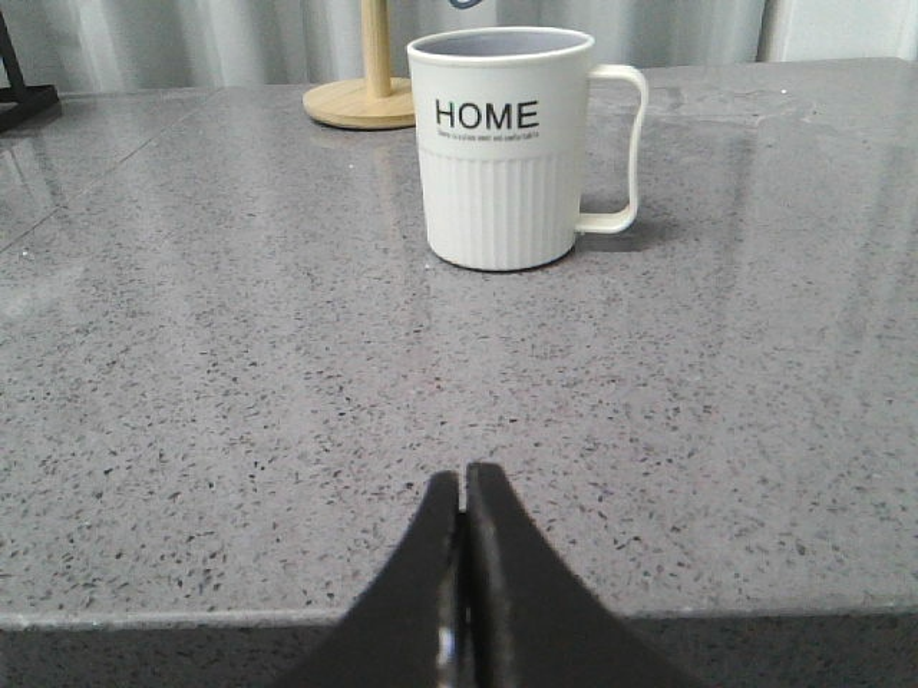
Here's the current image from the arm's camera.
Determine the left-right offset of the cup at (505, 144) from the fingertips. Measure in centimeters.
1.7 cm right
Guess how far the cup at (505, 144) is from the lens.
[A] 52.7 cm [B] 30.3 cm [C] 91.9 cm
B
